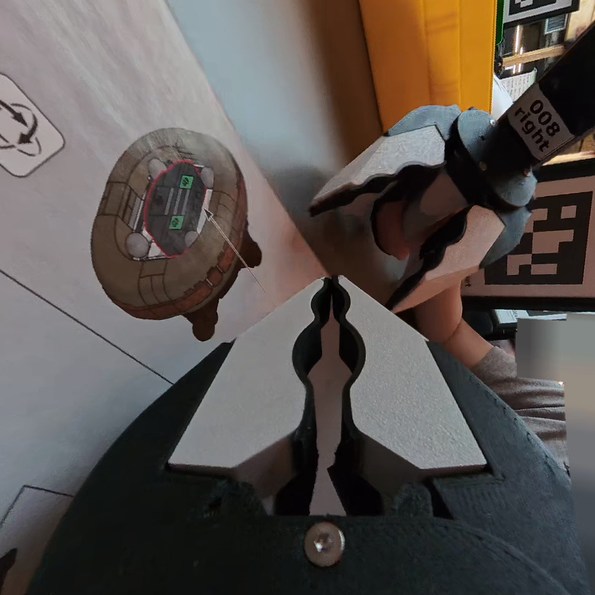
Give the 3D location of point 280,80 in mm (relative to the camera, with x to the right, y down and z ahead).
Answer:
(-7, -110, 177)

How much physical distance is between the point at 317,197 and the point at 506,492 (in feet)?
0.472

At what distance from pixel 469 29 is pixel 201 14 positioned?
0.774 feet

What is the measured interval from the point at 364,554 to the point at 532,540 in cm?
2.8

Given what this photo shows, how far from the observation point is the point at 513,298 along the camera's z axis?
578 mm

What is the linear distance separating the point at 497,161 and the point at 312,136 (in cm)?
11.9

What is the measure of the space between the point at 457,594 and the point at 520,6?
1762 mm

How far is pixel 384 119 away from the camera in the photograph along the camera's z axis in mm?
332

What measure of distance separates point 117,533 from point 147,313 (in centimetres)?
6.3

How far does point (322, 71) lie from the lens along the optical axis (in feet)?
0.726

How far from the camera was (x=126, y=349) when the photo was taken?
0.334 feet

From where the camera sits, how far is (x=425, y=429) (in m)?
0.067

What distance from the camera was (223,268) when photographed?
13.9 cm

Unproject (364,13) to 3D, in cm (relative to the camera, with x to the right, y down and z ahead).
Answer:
(5.8, -23.2, 28.0)

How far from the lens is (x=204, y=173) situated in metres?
0.131

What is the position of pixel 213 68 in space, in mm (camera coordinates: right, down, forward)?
(-30, -86, 135)

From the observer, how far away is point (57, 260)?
8.8 cm

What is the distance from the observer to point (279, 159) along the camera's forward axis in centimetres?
17.6
